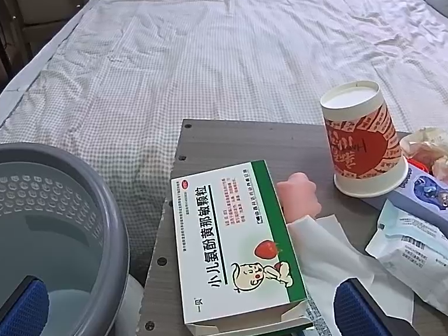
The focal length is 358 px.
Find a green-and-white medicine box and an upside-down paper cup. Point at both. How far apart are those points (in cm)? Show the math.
Green-and-white medicine box: at (239, 251), depth ≈ 23.5 cm
Upside-down paper cup: at (363, 146), depth ≈ 25.8 cm
Difference in the image plane ≈ 12.7 cm
Depth difference = 25.8 − 23.5 = 2.3 cm
Straight-line distance = √(difference in the image plane² + depth difference²) = √(12.7² + 2.3²) = 12.9 cm
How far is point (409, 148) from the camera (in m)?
0.31
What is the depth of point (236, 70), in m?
0.63
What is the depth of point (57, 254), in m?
0.44
